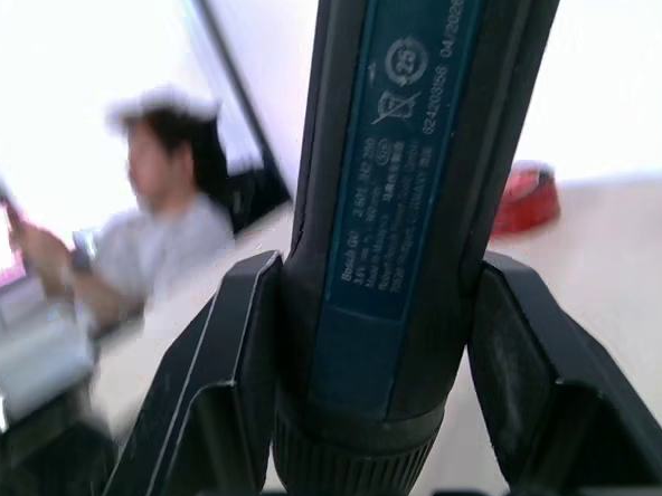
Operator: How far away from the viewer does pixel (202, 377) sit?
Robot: The depth is 5.9 centimetres.
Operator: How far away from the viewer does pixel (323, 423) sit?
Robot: The depth is 8.2 centimetres.
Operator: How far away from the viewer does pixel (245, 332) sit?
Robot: The depth is 6.4 centimetres.
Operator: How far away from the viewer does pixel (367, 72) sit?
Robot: The depth is 6.1 centimetres.
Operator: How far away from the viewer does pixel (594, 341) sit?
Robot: The depth is 6.4 centimetres.
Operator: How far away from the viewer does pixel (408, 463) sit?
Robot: The depth is 8.6 centimetres.
